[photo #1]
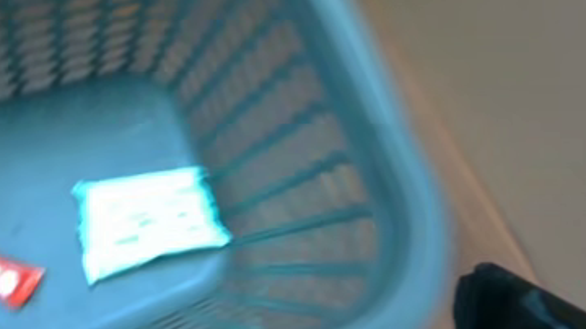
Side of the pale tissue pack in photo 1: left.
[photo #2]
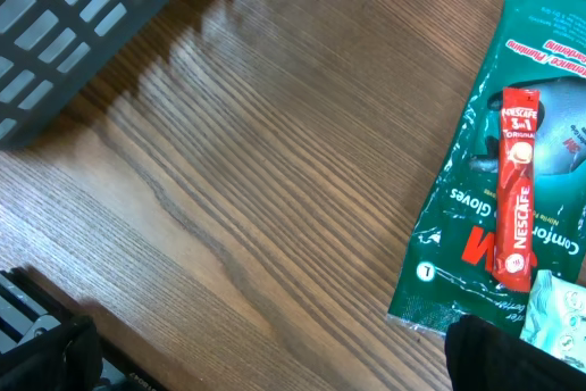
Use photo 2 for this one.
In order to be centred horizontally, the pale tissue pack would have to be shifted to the left.
